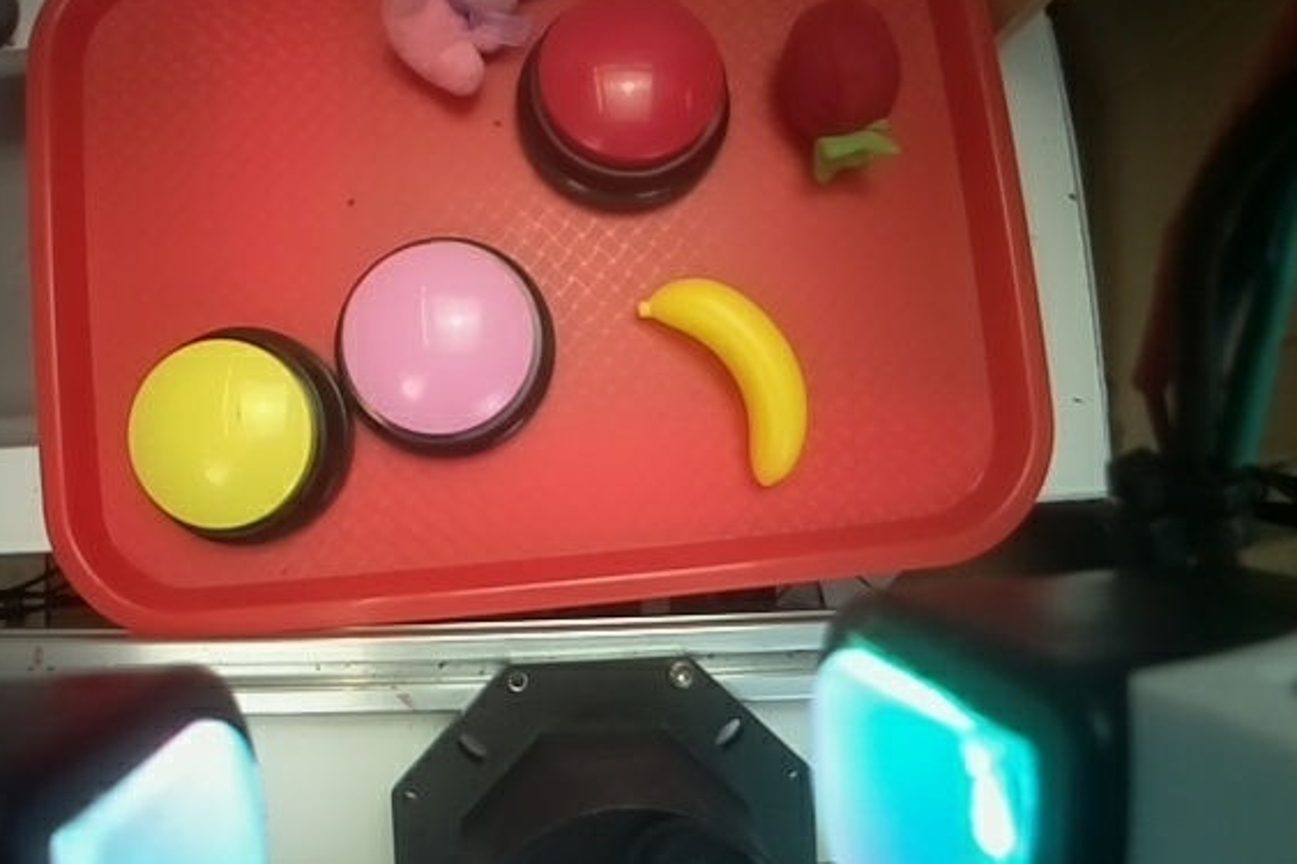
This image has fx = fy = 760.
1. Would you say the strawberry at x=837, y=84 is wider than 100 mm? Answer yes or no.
no
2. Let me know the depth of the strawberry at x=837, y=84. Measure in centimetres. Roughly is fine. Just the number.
29
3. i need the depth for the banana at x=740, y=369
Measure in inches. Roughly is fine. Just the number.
12
